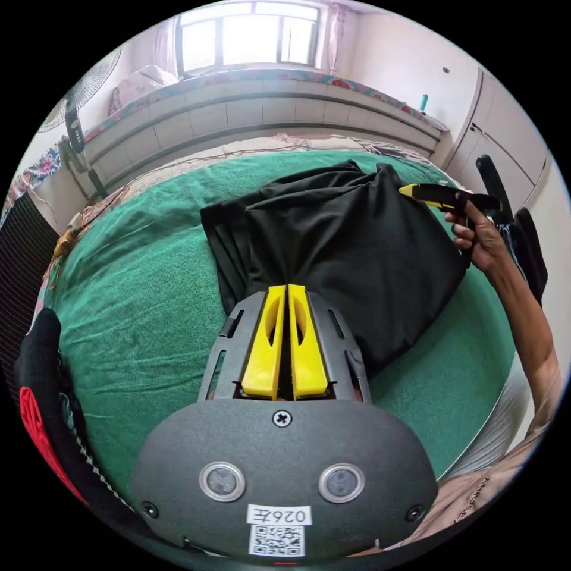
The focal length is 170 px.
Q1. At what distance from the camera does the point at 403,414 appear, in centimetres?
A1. 13.8 cm

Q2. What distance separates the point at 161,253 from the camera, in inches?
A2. 9.0 in

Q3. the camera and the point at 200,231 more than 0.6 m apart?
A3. no

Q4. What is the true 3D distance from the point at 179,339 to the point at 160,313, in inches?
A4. 2.0 in

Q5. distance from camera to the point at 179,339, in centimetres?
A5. 16.8 cm

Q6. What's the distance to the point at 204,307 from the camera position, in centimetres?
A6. 18.7 cm

